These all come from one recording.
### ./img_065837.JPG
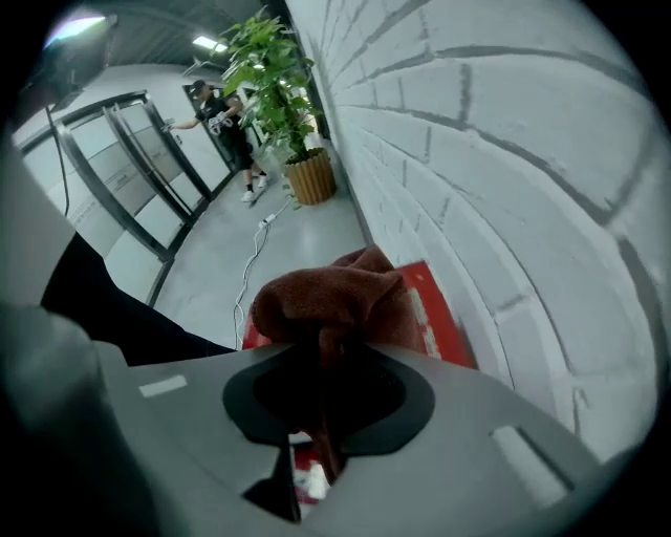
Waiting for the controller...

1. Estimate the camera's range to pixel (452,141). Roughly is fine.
10 centimeters
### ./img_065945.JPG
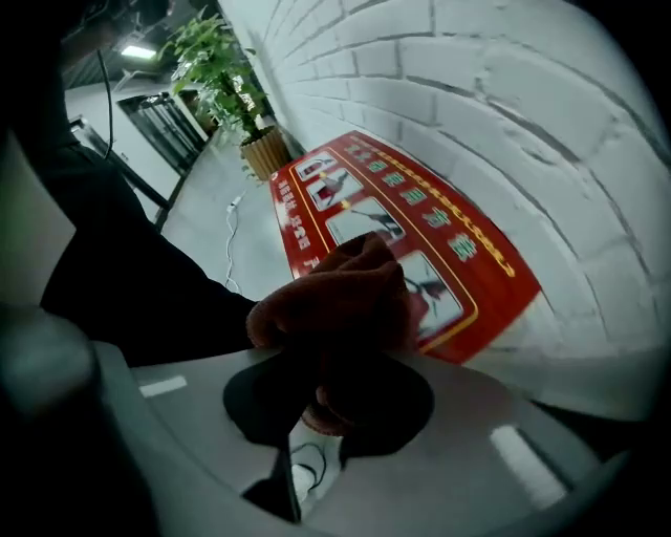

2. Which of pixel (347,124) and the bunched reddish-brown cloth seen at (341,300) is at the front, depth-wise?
The bunched reddish-brown cloth seen at (341,300)
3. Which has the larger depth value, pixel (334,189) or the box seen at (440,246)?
Pixel (334,189)
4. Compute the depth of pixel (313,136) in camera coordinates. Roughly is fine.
68 centimeters
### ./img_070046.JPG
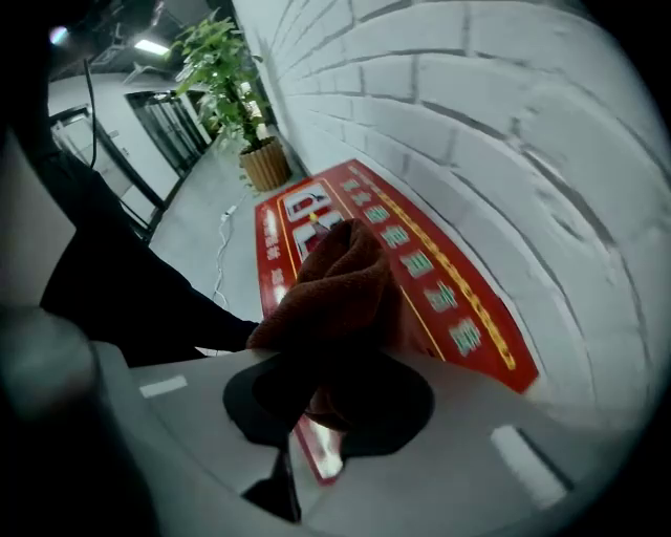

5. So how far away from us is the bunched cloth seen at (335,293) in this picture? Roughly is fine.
9 centimeters
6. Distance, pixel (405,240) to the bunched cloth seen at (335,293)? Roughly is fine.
9 centimeters
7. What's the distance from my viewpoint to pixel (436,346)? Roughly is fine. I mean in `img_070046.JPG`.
9 centimeters
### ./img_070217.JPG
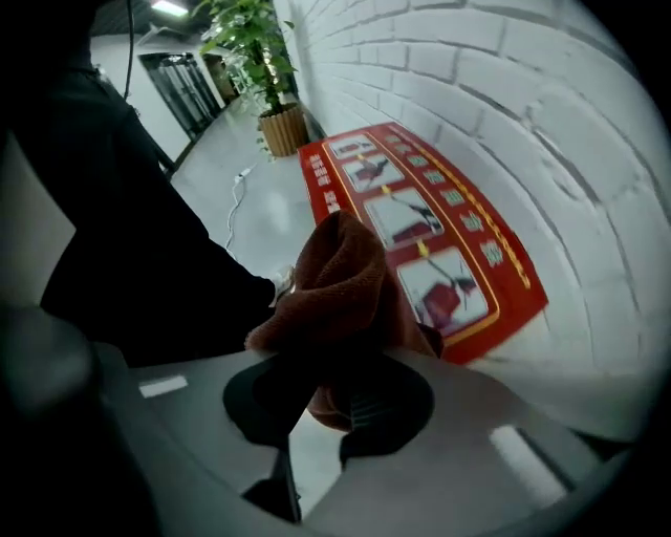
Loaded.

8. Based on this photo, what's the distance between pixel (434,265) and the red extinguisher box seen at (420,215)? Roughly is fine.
5 centimeters
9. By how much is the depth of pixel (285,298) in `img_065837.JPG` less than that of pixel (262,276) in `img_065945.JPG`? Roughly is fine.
77 centimeters
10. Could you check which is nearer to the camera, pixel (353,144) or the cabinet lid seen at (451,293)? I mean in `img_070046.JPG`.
The cabinet lid seen at (451,293)
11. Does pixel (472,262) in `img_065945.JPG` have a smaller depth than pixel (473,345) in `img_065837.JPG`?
Yes
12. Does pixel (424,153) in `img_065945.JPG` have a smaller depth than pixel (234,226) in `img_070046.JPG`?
Yes
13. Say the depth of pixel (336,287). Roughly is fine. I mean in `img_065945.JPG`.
9 centimeters
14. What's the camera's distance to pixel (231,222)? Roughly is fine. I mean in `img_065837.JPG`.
156 centimeters
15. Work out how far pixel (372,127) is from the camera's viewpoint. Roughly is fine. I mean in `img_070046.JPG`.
22 centimeters
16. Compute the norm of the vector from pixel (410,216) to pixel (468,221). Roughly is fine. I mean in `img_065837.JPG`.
15 centimeters
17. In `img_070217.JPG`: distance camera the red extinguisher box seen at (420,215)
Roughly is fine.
13 centimeters
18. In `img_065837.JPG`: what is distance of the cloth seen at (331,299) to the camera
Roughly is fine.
9 centimeters
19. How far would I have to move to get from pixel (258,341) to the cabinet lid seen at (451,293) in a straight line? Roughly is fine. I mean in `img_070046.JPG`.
14 centimeters
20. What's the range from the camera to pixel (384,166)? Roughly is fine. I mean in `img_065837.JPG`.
31 centimeters
